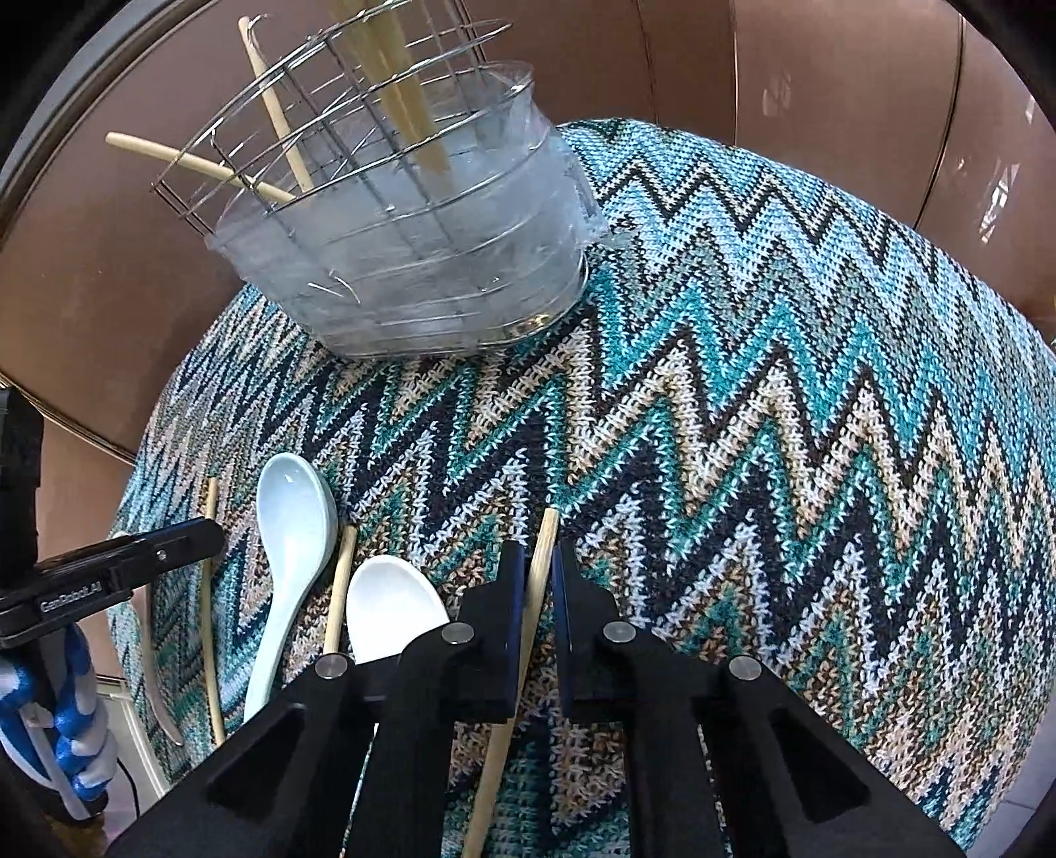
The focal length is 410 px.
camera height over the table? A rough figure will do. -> About 13 cm.
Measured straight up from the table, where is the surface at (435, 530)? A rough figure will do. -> About 0 cm.
